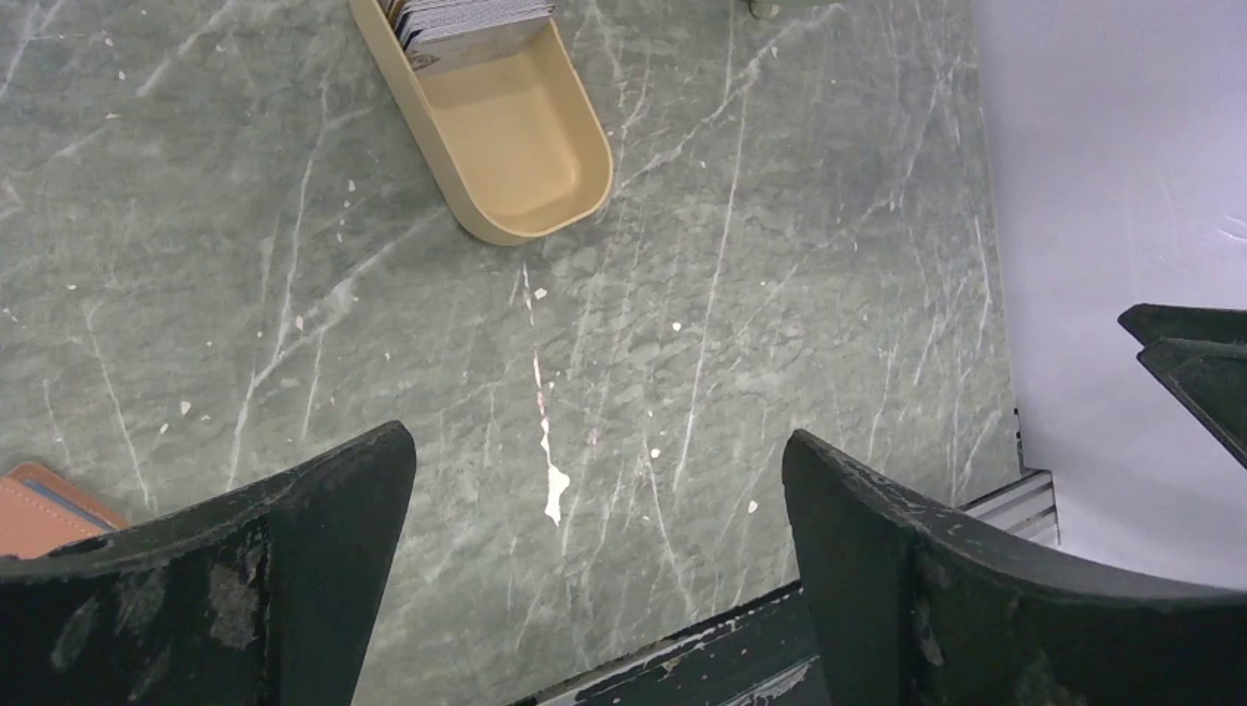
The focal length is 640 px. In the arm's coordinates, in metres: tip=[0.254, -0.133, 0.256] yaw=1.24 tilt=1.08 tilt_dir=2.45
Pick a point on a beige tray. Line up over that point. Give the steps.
Beige tray: pixel (505, 125)
Going straight down, the gripper lands at: (367, 417)
Offset right in the picture ≈ 0.073 m
Offset up in the picture ≈ 0.187 m
Picture right, in the arm's axes = (cos(yaw), sin(yaw)) = (cos(1.24), sin(1.24)) = (0.325, 0.946)
Picture up, in the arm's axes = (-sin(yaw), cos(yaw)) = (-0.946, 0.325)
Move = offset right × picture right + offset up × picture up = 0.073 × (0.325, 0.946) + 0.187 × (-0.946, 0.325) = (-0.153, 0.130) m
New position = tip + move = (0.254, -0.133) + (-0.153, 0.130) = (0.101, -0.003) m
Length of the move = √((-0.153)² + 0.130²) = 0.201 m
Lined up already (within 0.02 m)? 0.201 ≥ 0.02, so no
